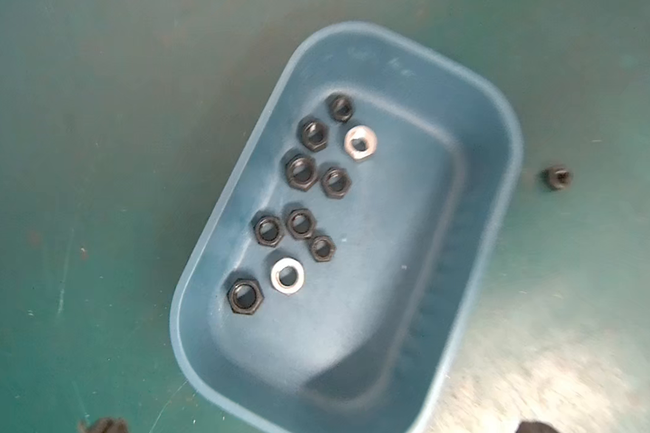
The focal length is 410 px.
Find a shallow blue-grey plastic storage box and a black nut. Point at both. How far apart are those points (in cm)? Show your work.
Shallow blue-grey plastic storage box: pixel (325, 368), depth ≈ 29.4 cm
Black nut: pixel (244, 295), depth ≈ 29.7 cm
Offset across the image ≈ 7.6 cm
Depth offset = 29.7 − 29.4 = 0.3 cm
Total distance = √(offset across the image² + depth offset²) = √(7.6² + 0.3²) = 7.6 cm
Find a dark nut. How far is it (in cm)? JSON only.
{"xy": [337, 181], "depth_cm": 31.6}
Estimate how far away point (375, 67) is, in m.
0.301
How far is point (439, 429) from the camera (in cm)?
29.6
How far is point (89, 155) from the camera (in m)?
0.309
